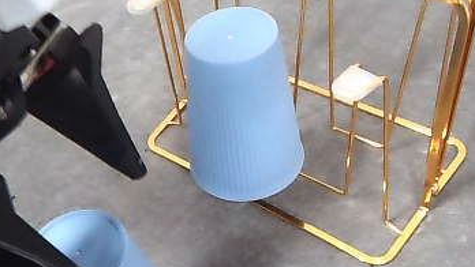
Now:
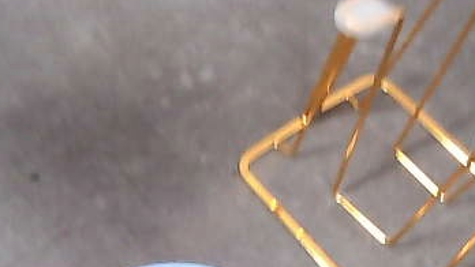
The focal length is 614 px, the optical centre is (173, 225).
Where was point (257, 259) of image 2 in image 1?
[172, 195]
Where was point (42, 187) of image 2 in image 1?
[19, 201]
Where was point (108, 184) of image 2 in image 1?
[62, 185]
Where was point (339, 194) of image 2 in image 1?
hidden
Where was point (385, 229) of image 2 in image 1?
hidden
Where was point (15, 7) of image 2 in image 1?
out of view
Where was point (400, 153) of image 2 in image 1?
hidden
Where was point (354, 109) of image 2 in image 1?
hidden
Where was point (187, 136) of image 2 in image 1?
hidden
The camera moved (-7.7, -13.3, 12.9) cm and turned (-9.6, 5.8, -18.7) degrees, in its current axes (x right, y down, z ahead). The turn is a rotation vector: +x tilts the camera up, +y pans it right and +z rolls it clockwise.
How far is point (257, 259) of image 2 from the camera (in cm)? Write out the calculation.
In image 1: (172, 195)
Lens distortion: small
Corrected for the turn = (172, 195) rotated by (9.6, -5.8, 18.7) degrees = (137, 83)
Disparity in y = 83 − 259 = -176 px
Pixels from centre = 83 − 225 = -142 px
Depth = (focal length × move down − pixels from centre × move ahead) ÷ disparity = (614 × (-13.3) − (-142) × 12.9) ÷ (-176) = (-8166.2 − (-1831.8)) ÷ (-176) = -6334.4 ÷ (-176) = 36.0 cm
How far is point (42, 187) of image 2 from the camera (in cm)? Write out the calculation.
In image 1: (19, 201)
Lens distortion: small
Corrected for the turn = (19, 201) rotated by (9.6, -5.8, 18.7) degrees = (-19, 34)
Disparity in y = 34 − 187 = -153 px
Pixels from centre = 34 − 225 = -191 px
Depth = (focal length × move down − pixels from centre × move ahead) ÷ disparity = (614 × (-13.3) − (-191) × 12.9) ÷ (-153) = (-8166.2 − (-2463.9)) ÷ (-153) = -5702.3 ÷ (-153) = 37.3 cm
